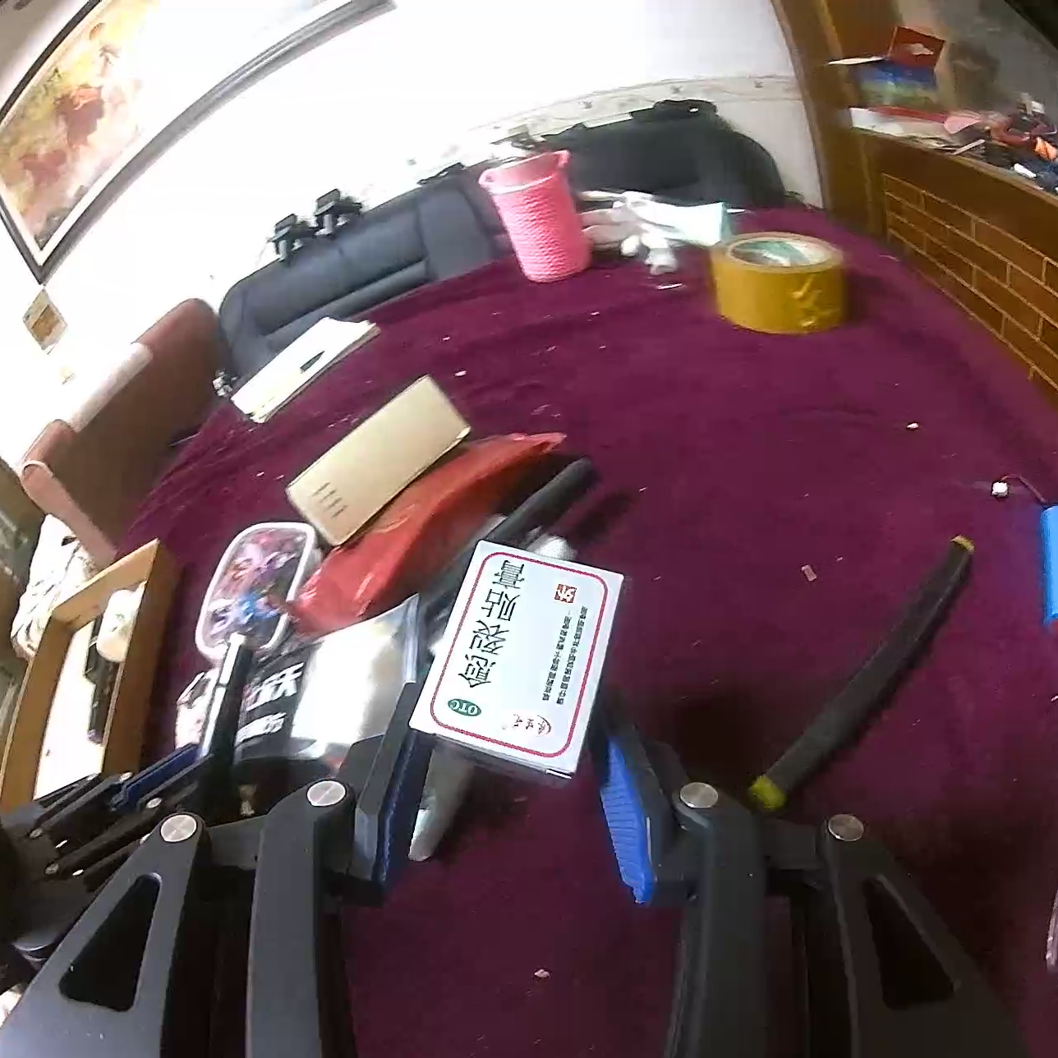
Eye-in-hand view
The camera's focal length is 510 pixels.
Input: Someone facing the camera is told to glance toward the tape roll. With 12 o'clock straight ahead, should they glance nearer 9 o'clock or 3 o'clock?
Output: 9 o'clock
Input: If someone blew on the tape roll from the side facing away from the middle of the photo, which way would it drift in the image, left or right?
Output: left
